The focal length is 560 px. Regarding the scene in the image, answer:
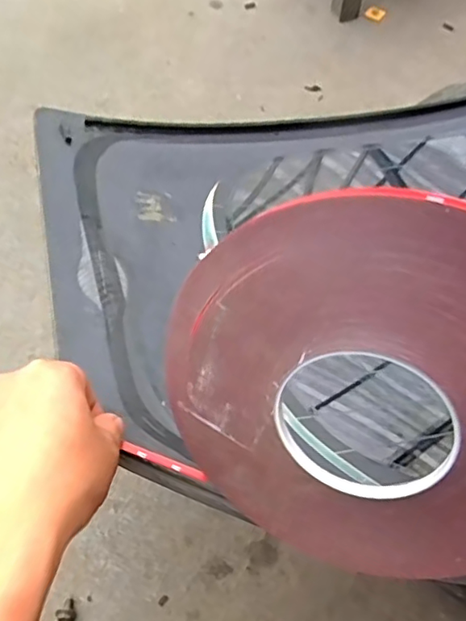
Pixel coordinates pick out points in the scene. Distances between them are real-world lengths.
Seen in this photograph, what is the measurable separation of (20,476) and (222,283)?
4.44 inches

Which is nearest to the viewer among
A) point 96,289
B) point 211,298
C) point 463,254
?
point 463,254

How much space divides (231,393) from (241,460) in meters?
0.04

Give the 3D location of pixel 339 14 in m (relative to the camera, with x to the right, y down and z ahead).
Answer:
(0.183, -0.496, 1.101)

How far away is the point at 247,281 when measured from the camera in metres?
0.24

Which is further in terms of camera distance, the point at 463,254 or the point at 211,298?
the point at 211,298

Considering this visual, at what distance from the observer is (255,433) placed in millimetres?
271

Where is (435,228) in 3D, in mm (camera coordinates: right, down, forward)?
(68, -24, 200)

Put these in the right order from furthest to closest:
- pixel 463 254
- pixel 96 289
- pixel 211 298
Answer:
pixel 96 289 → pixel 211 298 → pixel 463 254

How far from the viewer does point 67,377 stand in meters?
0.26

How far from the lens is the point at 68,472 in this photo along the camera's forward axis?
0.720ft

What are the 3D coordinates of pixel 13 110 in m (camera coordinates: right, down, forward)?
(-0.350, -0.298, 0.944)

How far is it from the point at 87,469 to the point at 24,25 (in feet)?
3.47

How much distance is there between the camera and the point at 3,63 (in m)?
1.01

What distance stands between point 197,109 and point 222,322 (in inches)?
30.69

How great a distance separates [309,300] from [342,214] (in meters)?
0.04

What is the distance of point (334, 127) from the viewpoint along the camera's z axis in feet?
1.82

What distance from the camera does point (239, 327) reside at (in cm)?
24.7

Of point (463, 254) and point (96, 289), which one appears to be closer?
point (463, 254)

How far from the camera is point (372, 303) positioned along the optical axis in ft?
0.72

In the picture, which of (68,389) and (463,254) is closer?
(463,254)

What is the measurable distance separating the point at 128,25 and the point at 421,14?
0.52 metres

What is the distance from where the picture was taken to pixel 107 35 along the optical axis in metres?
1.08
